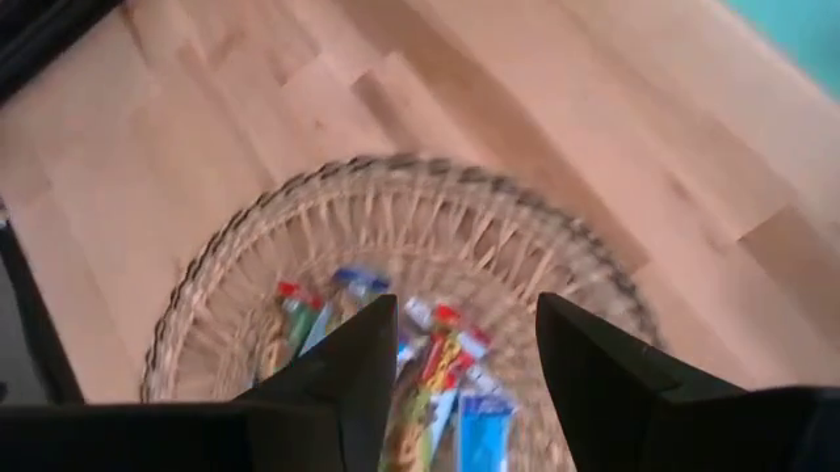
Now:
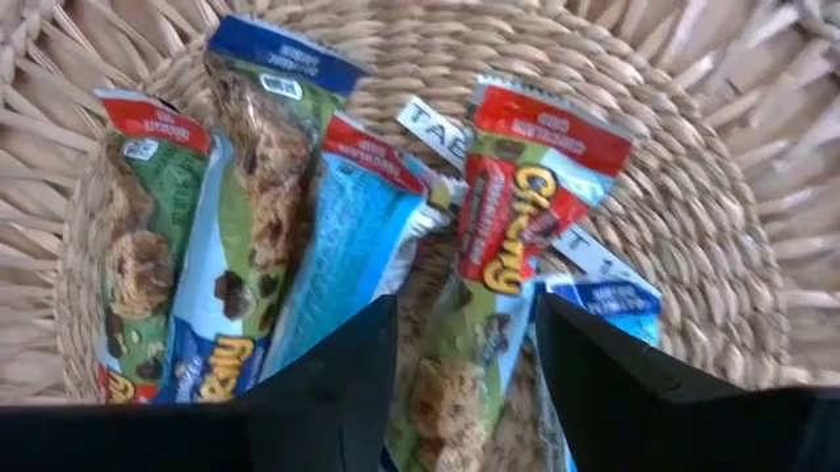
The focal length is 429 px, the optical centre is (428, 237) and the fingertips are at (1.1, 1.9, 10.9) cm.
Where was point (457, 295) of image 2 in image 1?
[415, 392]
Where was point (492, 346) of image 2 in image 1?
[429, 418]
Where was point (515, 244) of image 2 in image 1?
[440, 371]
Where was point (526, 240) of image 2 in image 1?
[450, 369]
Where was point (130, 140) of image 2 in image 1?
[286, 300]
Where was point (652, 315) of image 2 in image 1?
[511, 416]
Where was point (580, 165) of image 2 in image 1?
[475, 340]
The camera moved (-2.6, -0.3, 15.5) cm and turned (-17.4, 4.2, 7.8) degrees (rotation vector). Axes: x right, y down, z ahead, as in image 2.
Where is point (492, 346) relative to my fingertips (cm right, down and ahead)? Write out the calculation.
In image 1: (429, 418)
Lens distortion: small
Without the rotation = (429, 418) rotated by (17.4, -4.2, -7.8) degrees = (413, 279)
Parallax in x = 413 - 492 = -79 px
Pixels from centre = 413 - 428 = -15 px
Depth = (focal length * move right - pixels from centre * move ahead) / parallax = (429 * (-2.6) - (-15) * 15.5) / (-79) = (-1115.4 - (-232.5)) / (-79) = -882.9 / (-79) = 11.2 cm
Right of the camera = (x - centre x) * depth / focal length = (492 - 428) * 11.2 / 429 = 1.7 cm
Down from the camera = (y - centre y) * depth / focal length = (346 - 237) * 11.2 / 429 = 2.8 cm
From the fingertips = (right, down, depth) - fingertips = (1.7, 2.8, 11.2) - (1.1, 1.9, 10.9) = (0.6, 0.9, 0.3) cm
Would closing now pinch that exact spot? maybe
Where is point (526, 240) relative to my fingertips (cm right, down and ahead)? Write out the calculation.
In image 1: (450, 369)
Lens distortion: small
Without the rotation = (450, 369) rotated by (17.4, -4.2, -7.8) degrees = (426, 233)
Parallax in x = 426 - 526 = -100 px
Pixels from centre = 426 - 428 = -2 px
Depth = (focal length * move right - pixels from centre * move ahead) / parallax = (429 * (-2.6) - (-2) * 15.5) / (-100) = (-1115.4 - (-31)) / (-100) = -1084.4 / (-100) = 10.8 cm
Right of the camera = (x - centre x) * depth / focal length = (526 - 428) * 10.8 / 429 = 2.5 cm
Down from the camera = (y - centre y) * depth / focal length = (240 - 237) * 10.8 / 429 = 0.1 cm
From the fingertips = (right, down, depth) - fingertips = (2.5, 0.1, 10.8) - (1.1, 1.9, 10.9) = (1.4, -1.8, -0.1) cm
Would closing now pinch that exact spot? maybe
